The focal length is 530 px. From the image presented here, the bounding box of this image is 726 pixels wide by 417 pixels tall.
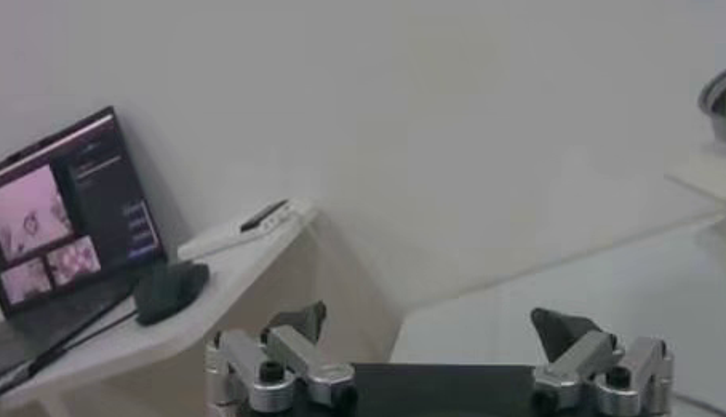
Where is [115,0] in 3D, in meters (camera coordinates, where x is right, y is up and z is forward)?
(-0.351, 0.297, 0.768)

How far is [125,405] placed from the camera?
99.7cm

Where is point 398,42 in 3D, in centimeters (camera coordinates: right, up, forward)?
(4.8, 21.7, 67.7)

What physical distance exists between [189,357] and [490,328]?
53.9 centimetres

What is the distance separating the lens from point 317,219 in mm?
789

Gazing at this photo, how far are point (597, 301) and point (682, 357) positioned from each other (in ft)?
0.452

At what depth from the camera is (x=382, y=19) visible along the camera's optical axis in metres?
0.674

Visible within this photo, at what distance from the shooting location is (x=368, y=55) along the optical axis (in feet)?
2.275

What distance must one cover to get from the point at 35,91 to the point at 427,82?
2.015ft

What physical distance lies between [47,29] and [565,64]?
2.458 ft

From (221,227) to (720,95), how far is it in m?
0.656

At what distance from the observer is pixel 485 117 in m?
0.677

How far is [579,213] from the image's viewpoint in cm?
68.2

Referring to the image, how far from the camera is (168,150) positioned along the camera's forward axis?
82.0cm

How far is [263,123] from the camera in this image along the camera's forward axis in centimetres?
76.5

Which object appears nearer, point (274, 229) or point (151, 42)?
point (274, 229)

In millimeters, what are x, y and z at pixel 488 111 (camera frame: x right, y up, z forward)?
(165, 128, 673)

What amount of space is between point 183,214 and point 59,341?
0.267 meters

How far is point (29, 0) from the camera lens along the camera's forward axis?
804 millimetres

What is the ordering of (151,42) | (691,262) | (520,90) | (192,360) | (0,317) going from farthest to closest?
(0,317) → (192,360) → (151,42) → (520,90) → (691,262)

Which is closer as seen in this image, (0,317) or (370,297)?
(370,297)

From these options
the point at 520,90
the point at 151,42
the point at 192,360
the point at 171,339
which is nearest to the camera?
the point at 171,339
